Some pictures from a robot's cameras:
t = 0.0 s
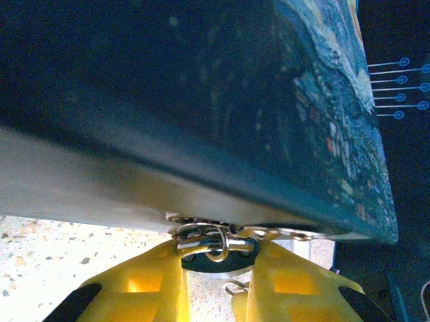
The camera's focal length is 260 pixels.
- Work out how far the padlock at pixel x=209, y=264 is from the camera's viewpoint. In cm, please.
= 8.5
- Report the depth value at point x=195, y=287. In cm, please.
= 19.4
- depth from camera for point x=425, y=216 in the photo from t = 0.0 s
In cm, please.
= 52.2
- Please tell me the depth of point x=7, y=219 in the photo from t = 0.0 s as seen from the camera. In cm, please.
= 9.9
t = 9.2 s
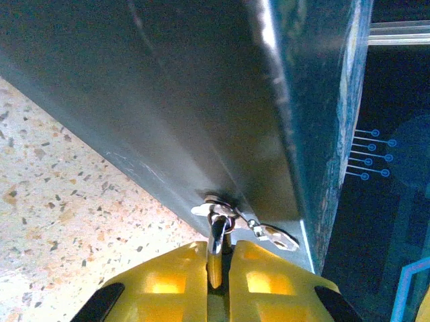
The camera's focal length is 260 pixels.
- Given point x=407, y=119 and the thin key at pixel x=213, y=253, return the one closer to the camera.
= thin key at pixel x=213, y=253
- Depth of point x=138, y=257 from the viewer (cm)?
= 13.3
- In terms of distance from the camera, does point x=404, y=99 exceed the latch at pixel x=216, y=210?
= yes
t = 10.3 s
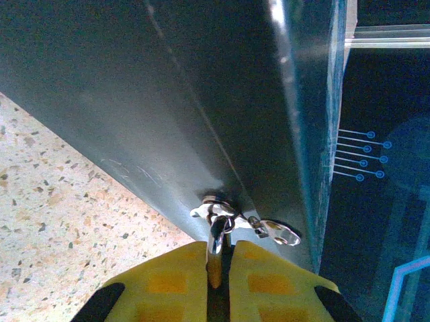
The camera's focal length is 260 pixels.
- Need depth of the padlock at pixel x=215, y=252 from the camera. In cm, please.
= 7.6
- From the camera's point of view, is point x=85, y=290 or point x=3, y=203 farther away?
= point x=85, y=290
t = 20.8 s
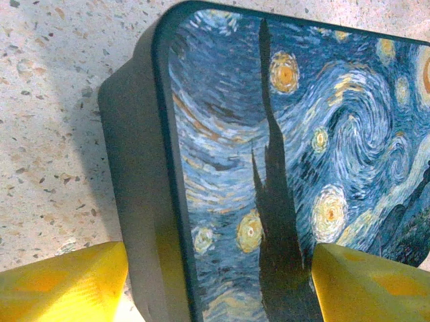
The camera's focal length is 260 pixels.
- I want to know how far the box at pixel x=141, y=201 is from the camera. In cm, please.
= 8.6
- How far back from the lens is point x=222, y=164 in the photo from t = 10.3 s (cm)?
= 7.4
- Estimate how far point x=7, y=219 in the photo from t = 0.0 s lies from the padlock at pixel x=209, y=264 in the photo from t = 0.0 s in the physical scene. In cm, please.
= 8.0
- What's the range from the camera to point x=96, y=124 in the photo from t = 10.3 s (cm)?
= 8.2
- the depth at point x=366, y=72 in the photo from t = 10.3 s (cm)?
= 68.2
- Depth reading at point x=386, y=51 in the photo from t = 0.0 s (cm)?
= 56.3
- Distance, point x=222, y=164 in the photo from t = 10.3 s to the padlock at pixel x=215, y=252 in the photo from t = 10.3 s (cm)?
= 2.5
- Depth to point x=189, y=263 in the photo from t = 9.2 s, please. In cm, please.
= 7.4
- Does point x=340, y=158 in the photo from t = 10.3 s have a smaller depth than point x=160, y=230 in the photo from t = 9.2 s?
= no
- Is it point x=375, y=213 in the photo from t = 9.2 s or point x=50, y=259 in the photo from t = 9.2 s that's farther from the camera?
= point x=375, y=213 in the photo from t = 9.2 s
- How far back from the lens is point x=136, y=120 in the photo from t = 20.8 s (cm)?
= 7.5
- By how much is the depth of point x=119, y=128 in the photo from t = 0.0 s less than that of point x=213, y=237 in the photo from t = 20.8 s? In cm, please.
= 3.6
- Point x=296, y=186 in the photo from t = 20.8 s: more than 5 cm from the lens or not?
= yes
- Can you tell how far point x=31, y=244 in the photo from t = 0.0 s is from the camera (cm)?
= 10.6
